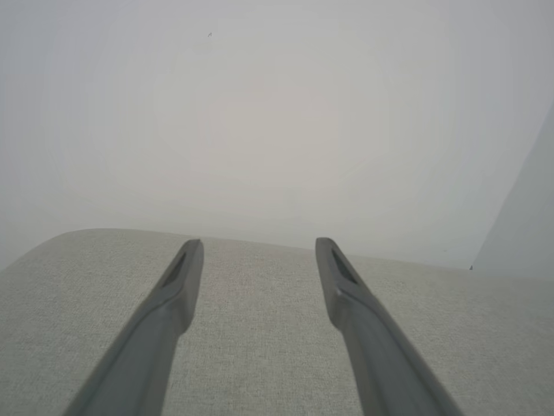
Given 20 cm, is the point at (270, 374) nearer the camera than that? Return a boolean.
False
Tell me how far into the scene the point at (539, 165) sits, measured from the camera.
69.6 cm.
is the point at (542, 82) closer than 40 cm to the camera
Return a boolean.
False
